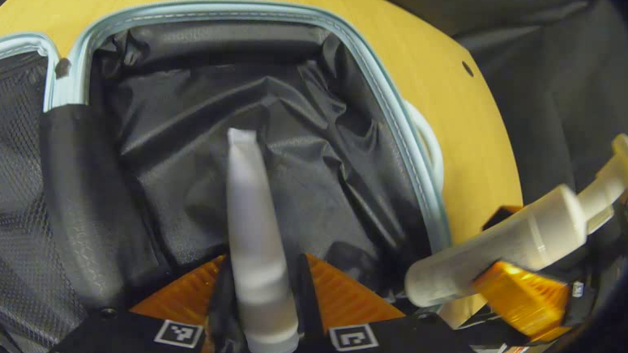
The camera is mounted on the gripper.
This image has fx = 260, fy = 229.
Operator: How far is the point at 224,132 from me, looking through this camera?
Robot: 7.3 in
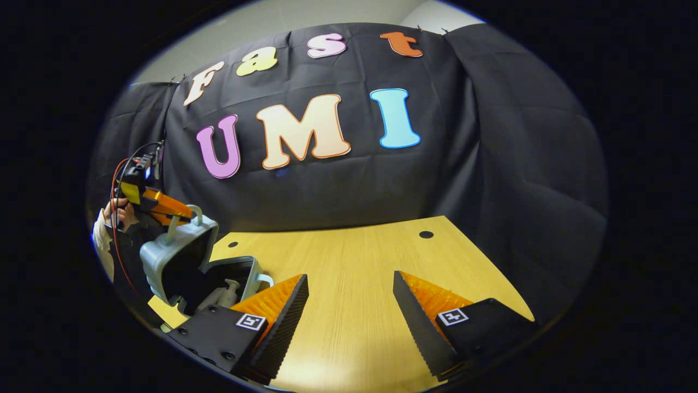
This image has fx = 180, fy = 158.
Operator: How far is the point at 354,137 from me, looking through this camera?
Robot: 26.0 in
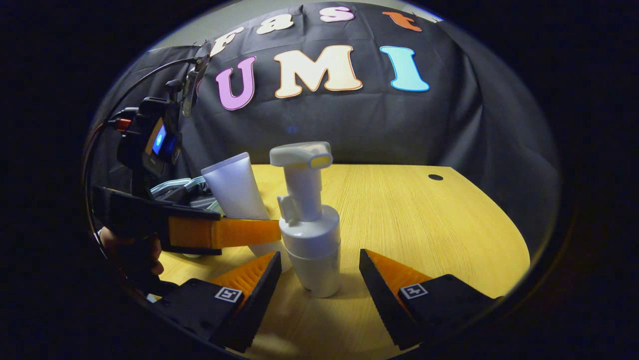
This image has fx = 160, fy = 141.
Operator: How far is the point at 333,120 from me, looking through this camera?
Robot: 24.1 in
